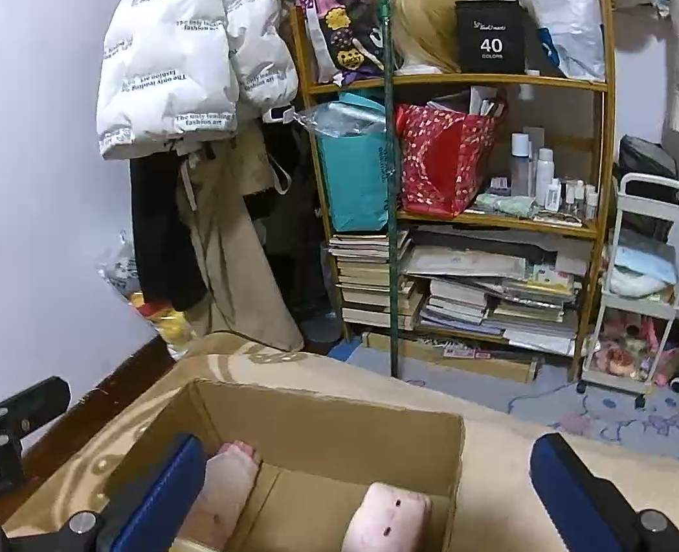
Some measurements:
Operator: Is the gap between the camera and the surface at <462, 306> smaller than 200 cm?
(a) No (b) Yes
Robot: b
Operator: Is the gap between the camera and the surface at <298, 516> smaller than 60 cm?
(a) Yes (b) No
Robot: a
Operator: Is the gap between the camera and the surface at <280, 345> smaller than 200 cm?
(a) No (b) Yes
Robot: b
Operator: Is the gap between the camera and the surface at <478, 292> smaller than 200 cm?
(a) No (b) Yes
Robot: b
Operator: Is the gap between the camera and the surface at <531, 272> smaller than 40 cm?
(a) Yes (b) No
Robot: b
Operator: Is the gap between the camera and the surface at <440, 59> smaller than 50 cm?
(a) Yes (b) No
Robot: b
